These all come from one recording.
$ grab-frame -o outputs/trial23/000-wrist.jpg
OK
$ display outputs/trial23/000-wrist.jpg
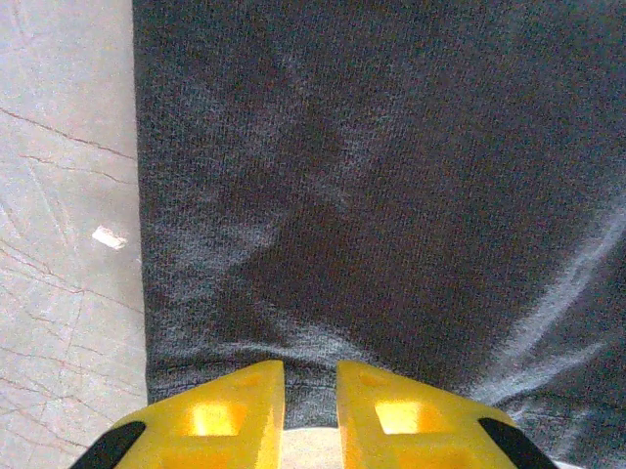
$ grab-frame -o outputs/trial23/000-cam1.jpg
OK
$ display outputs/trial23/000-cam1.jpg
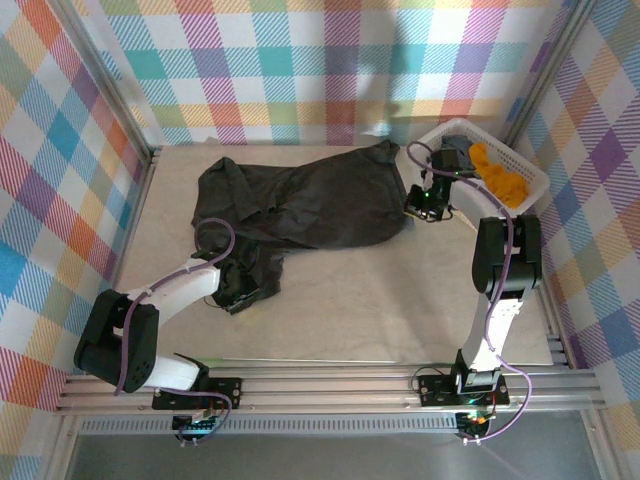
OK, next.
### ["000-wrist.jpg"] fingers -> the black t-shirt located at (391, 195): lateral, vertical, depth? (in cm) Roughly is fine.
2 to the right, 4 up and 2 forward

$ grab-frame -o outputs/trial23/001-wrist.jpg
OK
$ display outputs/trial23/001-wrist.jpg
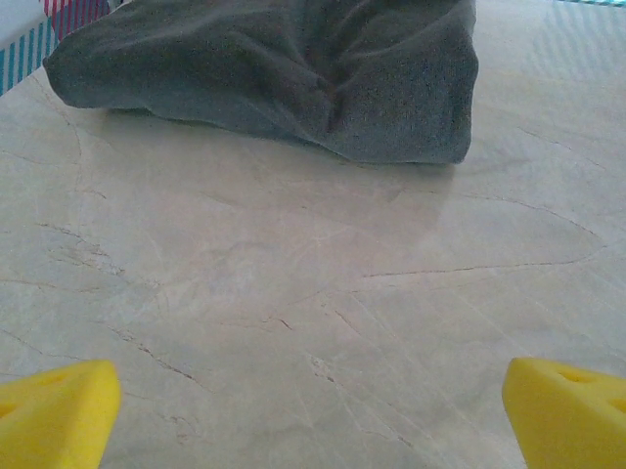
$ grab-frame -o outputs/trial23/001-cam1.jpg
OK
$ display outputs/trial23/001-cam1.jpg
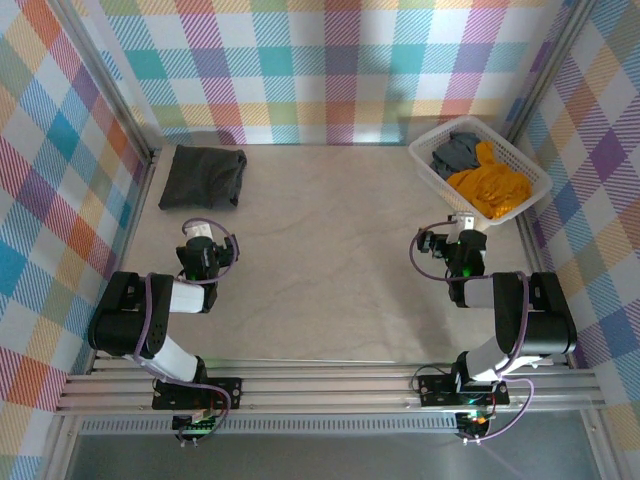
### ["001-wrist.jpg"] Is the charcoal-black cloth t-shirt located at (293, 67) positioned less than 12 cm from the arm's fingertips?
No

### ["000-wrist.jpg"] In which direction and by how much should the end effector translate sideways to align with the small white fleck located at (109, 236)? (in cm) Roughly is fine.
5 to the left

